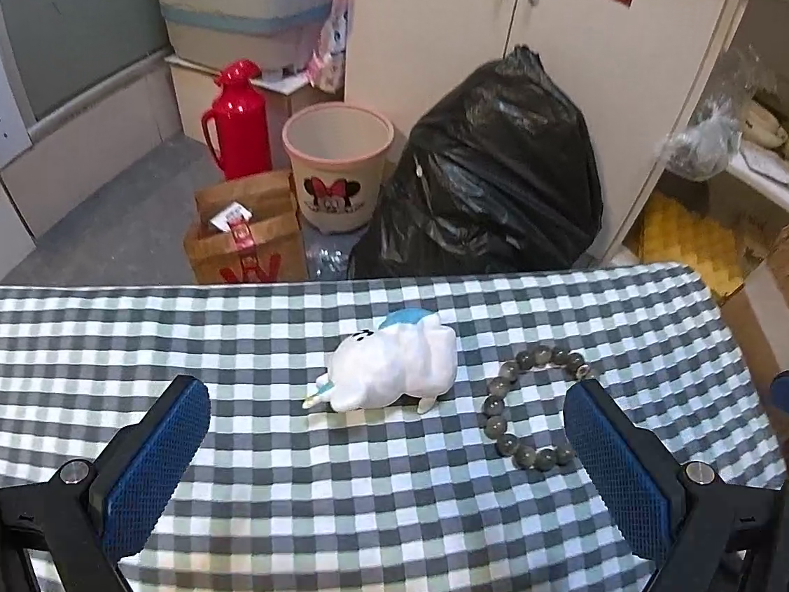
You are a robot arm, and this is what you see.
With fake shallow focus locked on the nearest part of the scene, which of the plush toy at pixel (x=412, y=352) or the black rubbish sack would look softer?
a: the black rubbish sack b: the plush toy

a

With y measured upward from the image's bottom edge, which of the plush toy or the black rubbish sack comes first when sorting by y descending?
a: the black rubbish sack b: the plush toy

a

Suppose a cable pulls the red flask and the plush toy toward the lens at the same speed. Does the red flask arrive first?
a: no b: yes

a

If the image were rotated by four quarter turns, would the red flask sit on the left or right?
a: right b: left

b

To help someone find the plush toy, should I tell them to look right of the red flask in the image?
a: no b: yes

b

